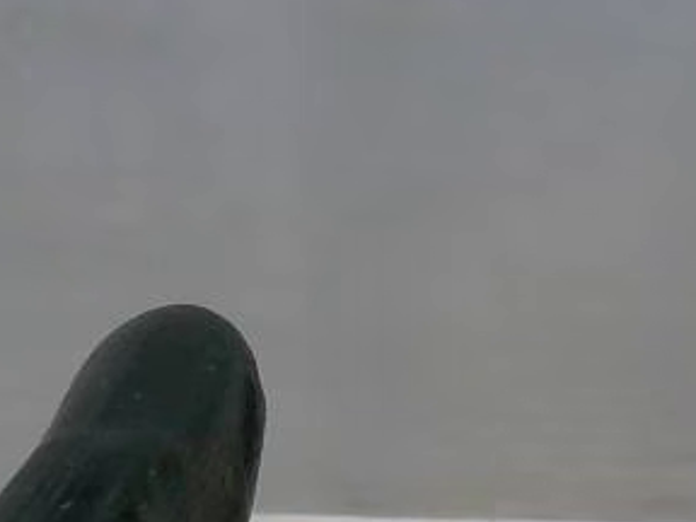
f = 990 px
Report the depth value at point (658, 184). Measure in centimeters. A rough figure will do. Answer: approx. 82 cm
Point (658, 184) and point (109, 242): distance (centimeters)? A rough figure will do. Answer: approx. 48 cm
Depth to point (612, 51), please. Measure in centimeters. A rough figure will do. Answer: approx. 79 cm
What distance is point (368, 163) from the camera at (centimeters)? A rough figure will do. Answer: approx. 85 cm
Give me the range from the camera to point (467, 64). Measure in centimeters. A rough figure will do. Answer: approx. 81 cm
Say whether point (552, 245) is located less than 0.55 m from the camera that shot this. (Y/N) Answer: N
